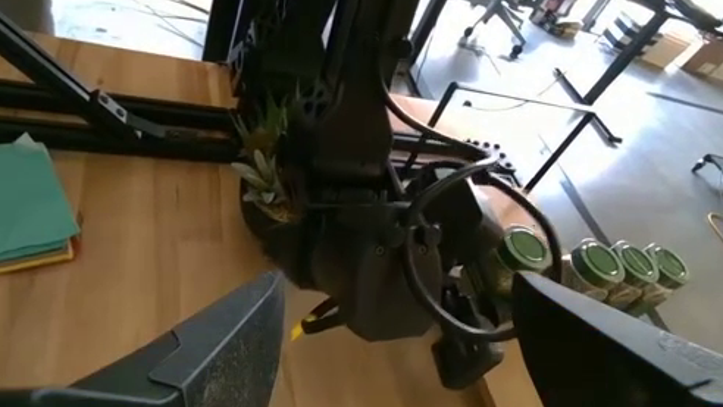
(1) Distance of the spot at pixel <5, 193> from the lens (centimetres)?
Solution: 38.9
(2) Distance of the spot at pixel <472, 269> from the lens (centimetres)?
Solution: 35.0
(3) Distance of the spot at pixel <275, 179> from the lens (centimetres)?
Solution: 41.3
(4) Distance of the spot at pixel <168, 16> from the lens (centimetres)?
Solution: 204.7
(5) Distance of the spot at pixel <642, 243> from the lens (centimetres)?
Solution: 221.8
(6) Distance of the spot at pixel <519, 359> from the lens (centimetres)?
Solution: 44.3
